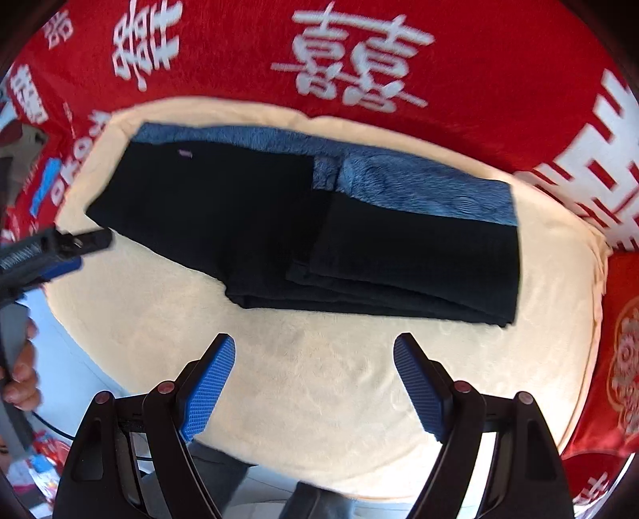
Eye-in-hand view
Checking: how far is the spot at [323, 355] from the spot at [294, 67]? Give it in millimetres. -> It's about 346mm.
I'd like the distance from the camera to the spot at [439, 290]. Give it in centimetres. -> 18.9cm or so.
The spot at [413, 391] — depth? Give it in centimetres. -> 8.8cm.
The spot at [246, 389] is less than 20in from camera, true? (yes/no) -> yes
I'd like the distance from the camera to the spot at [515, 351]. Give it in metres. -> Estimated at 0.212m.
